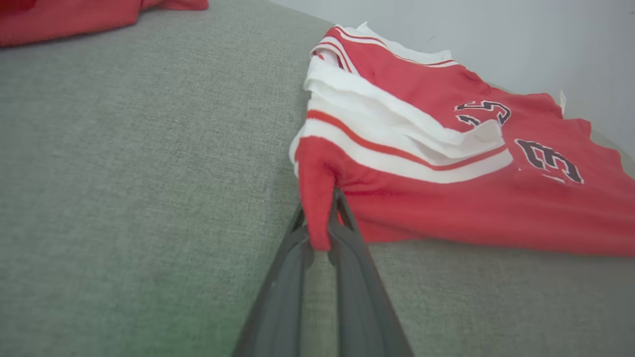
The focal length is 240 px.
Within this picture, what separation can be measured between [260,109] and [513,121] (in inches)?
9.87

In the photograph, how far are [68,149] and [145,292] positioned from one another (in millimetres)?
82

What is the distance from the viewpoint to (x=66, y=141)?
11.2 centimetres

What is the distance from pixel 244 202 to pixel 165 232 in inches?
1.44

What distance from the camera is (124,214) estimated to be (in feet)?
0.34

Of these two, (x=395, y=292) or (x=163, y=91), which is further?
(x=163, y=91)

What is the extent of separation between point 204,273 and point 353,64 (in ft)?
0.64

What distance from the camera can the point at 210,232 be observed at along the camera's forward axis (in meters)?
0.11

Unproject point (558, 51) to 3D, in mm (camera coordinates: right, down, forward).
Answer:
(550, -316, 512)

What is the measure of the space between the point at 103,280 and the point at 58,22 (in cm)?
17.6

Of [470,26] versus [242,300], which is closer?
[242,300]

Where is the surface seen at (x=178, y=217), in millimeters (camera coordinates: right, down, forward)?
(-64, 13, 109)

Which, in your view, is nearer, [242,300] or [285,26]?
[242,300]

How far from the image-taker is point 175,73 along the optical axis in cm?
15.6

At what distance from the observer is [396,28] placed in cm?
49.5

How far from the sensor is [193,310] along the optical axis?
3.67 inches

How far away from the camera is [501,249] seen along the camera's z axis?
0.15m

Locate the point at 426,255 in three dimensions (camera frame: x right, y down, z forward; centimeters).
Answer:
(6.2, 3.7, 13.5)

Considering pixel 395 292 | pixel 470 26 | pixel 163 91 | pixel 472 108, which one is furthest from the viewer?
pixel 470 26

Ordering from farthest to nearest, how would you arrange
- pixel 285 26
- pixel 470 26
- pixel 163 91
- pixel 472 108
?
pixel 470 26 → pixel 285 26 → pixel 472 108 → pixel 163 91

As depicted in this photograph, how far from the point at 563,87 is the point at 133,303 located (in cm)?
89.3

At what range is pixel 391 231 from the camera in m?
0.13

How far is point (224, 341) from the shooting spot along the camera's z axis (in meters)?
0.09
